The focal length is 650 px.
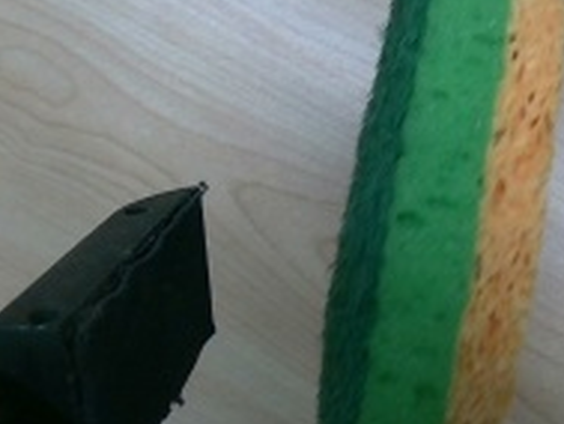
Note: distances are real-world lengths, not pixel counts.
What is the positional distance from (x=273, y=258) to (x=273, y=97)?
4.7 cm

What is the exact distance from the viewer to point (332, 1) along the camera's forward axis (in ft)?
0.627

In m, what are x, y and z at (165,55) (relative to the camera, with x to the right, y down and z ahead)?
(-0.033, -0.046, 0.199)

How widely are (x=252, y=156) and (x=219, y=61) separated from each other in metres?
0.030

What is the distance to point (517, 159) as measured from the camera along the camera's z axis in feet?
0.294

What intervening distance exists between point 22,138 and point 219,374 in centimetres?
8.9

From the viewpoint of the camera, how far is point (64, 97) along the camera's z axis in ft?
0.665

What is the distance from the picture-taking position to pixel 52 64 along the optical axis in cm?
20.4

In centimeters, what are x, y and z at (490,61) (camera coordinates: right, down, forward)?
(3.1, -2.2, 9.2)

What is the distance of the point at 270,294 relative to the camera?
0.629 feet

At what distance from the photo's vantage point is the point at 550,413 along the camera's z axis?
0.585 ft

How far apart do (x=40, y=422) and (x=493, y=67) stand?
0.072 meters

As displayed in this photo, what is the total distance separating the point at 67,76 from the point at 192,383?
3.79 inches

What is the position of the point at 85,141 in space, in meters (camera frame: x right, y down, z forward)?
(-0.055, -0.021, 0.201)

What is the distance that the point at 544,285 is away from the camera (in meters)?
0.179

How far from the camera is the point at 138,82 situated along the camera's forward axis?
199mm

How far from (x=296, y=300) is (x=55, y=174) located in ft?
0.258

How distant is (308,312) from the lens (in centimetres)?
19.0
